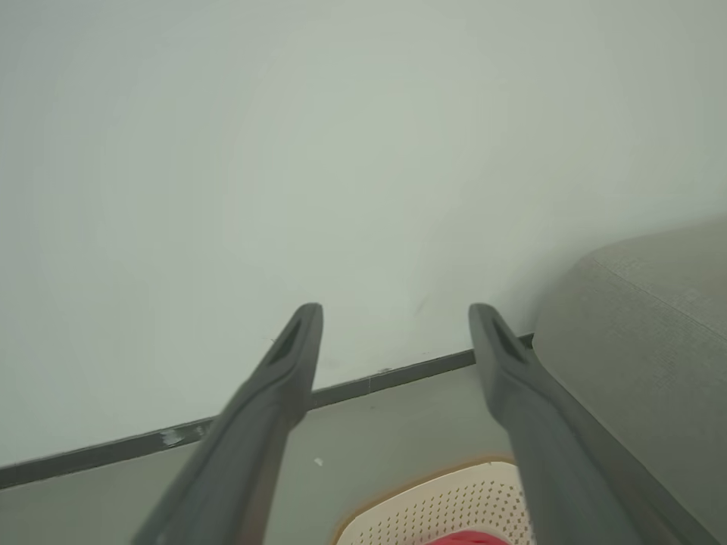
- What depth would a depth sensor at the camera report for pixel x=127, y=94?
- 15.1 in
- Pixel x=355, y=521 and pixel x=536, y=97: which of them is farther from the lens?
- Pixel x=536, y=97
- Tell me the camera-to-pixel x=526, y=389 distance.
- 2.9 in
